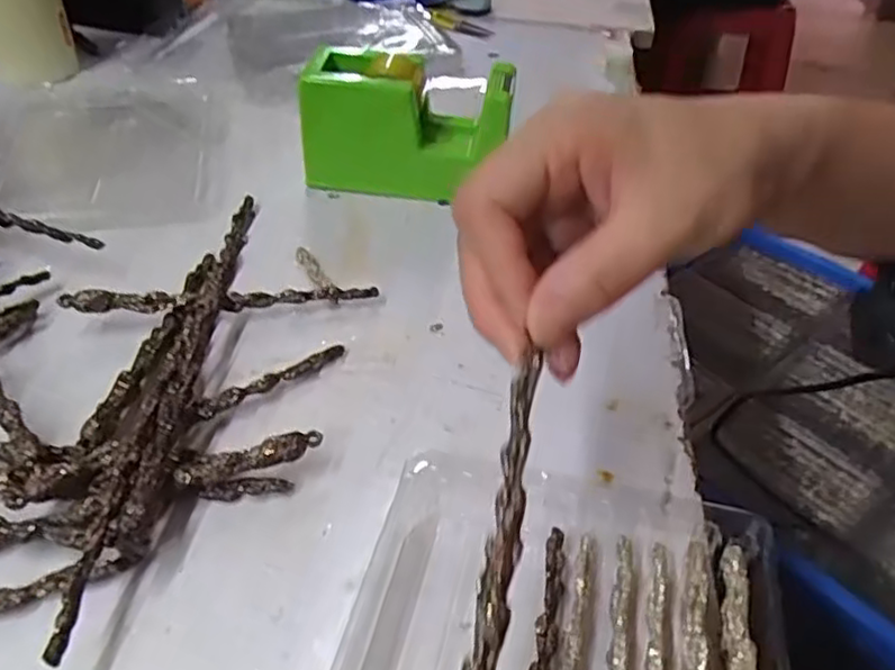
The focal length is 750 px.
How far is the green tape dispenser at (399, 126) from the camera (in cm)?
47.8
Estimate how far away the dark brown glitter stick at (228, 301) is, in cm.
38.7
